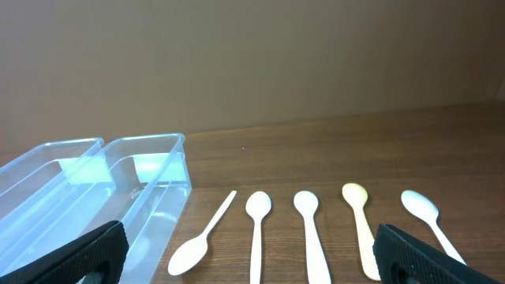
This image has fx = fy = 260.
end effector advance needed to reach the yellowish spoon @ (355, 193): 23.1 cm
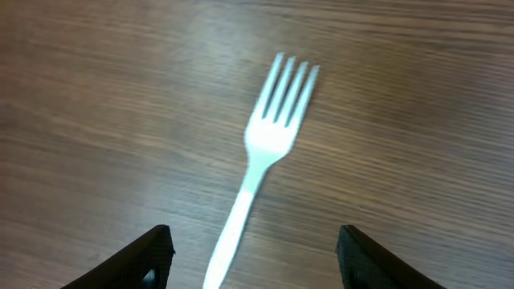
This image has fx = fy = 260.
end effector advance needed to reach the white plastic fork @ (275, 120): 7.2 cm
